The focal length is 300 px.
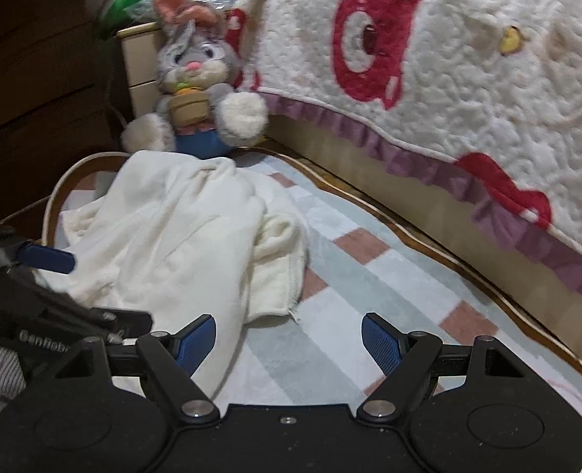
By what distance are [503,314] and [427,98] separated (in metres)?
0.324

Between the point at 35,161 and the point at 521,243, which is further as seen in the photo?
the point at 35,161

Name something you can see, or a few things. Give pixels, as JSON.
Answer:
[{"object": "dark wooden cabinet", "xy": [32, 86]}]

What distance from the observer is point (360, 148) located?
558 millimetres

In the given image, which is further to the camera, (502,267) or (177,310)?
(502,267)

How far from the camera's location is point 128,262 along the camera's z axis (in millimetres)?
332

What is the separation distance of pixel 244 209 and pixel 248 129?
0.306 m

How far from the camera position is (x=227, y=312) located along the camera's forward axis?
308 mm

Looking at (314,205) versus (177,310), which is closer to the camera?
(177,310)

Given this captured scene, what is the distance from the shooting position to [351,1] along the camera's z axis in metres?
0.413

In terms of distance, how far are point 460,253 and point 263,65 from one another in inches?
21.30

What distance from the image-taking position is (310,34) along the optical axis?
0.529 m

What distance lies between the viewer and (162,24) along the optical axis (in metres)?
0.583

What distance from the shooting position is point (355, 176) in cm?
59.9

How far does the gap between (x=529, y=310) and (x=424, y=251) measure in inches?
7.91

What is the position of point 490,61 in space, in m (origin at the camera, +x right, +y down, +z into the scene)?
(0.248, -0.219, 0.274)

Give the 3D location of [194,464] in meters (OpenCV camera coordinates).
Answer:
(-0.016, 0.038, 0.039)

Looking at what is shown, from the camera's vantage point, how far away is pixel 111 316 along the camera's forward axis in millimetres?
146
